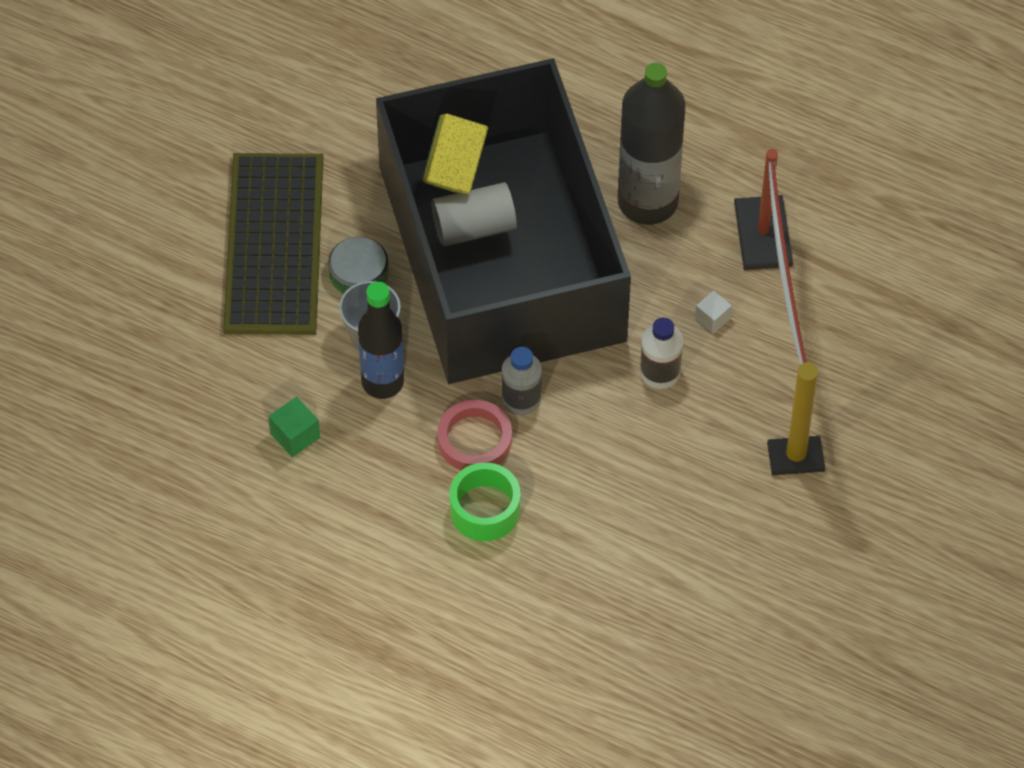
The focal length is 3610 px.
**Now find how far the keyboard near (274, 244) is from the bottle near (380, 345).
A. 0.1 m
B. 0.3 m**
B

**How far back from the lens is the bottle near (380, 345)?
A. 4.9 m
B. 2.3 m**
A

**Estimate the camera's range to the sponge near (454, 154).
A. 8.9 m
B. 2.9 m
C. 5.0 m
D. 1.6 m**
C

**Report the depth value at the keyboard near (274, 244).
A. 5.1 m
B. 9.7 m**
A

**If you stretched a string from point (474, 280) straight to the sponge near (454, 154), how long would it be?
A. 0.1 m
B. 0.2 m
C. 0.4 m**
B

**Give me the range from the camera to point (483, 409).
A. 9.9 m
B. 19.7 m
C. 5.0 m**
C

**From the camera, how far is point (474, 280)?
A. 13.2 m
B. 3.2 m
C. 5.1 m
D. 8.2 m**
C

